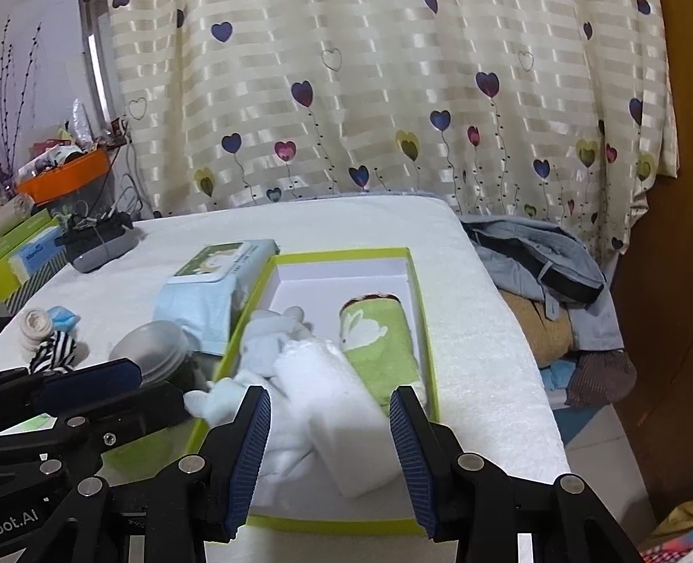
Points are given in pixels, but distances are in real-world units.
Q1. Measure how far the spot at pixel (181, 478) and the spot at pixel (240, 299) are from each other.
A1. 243 mm

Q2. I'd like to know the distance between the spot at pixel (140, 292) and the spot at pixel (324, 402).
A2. 361 mm

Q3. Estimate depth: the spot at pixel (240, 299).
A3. 300 mm

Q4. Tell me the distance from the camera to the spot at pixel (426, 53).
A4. 612 mm

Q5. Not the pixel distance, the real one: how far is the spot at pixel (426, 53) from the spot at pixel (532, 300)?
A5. 540 mm

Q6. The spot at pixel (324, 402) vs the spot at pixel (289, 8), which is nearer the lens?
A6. The spot at pixel (324, 402)

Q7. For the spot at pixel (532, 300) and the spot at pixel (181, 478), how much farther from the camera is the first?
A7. 534 mm

